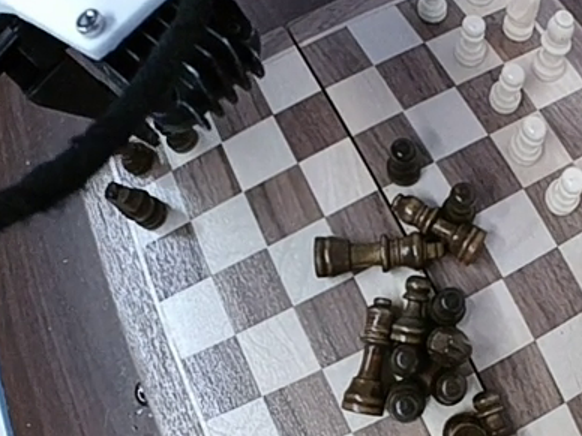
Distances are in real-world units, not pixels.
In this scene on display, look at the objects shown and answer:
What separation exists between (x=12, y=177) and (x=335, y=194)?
233 mm

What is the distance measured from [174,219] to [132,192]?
0.033m

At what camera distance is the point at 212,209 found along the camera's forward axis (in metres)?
0.247

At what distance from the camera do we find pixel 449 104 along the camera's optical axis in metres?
0.234

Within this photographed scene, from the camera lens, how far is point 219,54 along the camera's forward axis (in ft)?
0.376

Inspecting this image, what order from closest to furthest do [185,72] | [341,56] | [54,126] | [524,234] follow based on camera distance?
[185,72]
[524,234]
[341,56]
[54,126]

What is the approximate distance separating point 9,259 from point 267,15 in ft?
0.755

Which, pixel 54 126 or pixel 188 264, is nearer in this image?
pixel 188 264

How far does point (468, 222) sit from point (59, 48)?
176 mm

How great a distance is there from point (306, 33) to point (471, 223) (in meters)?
0.136

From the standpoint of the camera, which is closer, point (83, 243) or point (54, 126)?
point (83, 243)

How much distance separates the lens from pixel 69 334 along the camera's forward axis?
0.274m

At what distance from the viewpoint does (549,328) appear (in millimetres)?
194

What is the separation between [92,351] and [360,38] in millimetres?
226

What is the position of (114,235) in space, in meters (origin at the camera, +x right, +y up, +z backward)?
(-0.092, -0.009, -0.256)

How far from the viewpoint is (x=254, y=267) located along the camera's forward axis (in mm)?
233

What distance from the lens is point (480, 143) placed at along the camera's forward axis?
0.225 metres

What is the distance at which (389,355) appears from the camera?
199mm

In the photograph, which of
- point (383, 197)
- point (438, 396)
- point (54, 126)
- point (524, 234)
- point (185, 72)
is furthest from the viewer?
point (54, 126)

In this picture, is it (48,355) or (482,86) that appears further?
(48,355)

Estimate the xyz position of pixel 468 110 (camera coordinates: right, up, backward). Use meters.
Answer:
(0.085, 0.052, -0.231)

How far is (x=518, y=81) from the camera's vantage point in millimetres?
204

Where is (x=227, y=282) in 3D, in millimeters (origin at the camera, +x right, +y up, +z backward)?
(-30, -30, -234)
